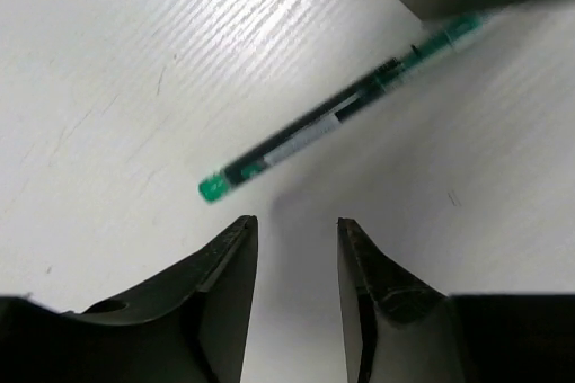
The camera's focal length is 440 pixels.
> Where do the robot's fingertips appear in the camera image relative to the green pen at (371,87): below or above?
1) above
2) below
2
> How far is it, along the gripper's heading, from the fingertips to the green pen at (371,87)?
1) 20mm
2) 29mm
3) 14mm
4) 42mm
4
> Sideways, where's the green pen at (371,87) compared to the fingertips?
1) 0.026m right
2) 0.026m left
1
